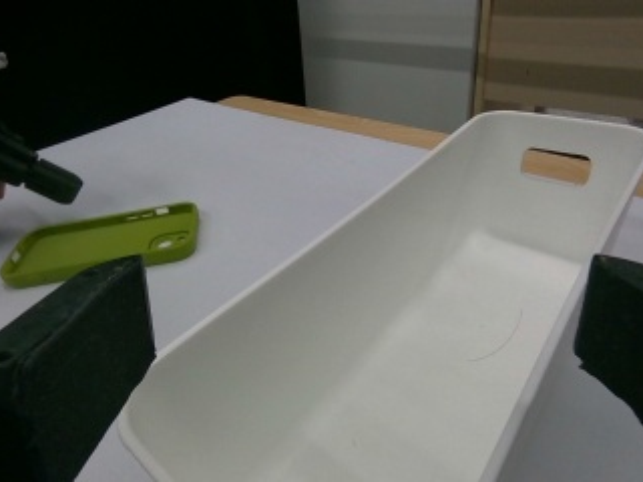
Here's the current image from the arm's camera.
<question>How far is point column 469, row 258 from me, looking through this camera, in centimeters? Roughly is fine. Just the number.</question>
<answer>31</answer>
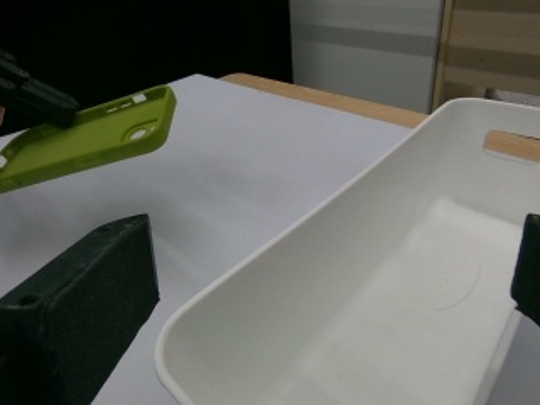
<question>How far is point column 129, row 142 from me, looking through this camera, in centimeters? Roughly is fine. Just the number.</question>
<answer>26</answer>
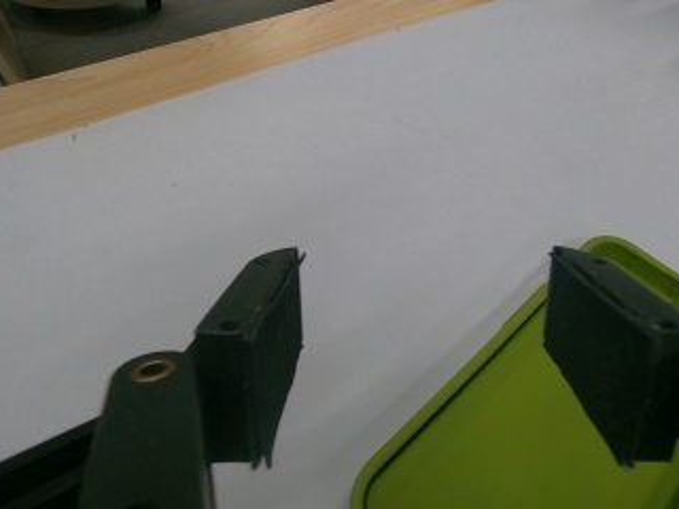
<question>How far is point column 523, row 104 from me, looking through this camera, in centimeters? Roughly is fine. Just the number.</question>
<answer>26</answer>
